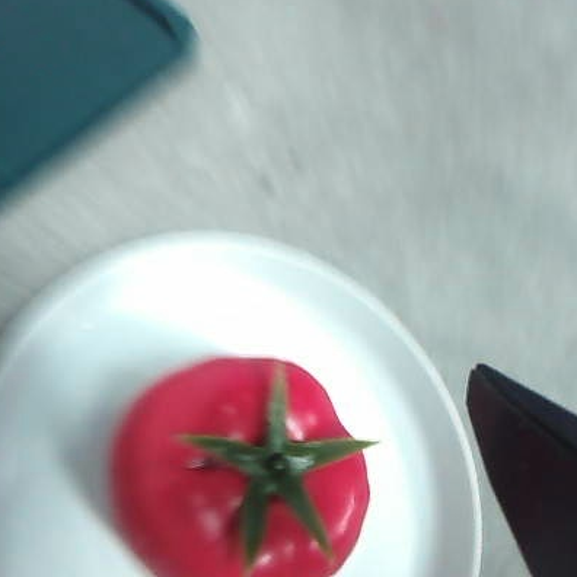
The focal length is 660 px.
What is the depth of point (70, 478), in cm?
24.1
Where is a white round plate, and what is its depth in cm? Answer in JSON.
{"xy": [168, 300], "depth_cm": 28.4}
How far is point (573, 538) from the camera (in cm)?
9.1
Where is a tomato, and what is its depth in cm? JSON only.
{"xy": [239, 474], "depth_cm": 19.2}
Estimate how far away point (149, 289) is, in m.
0.283
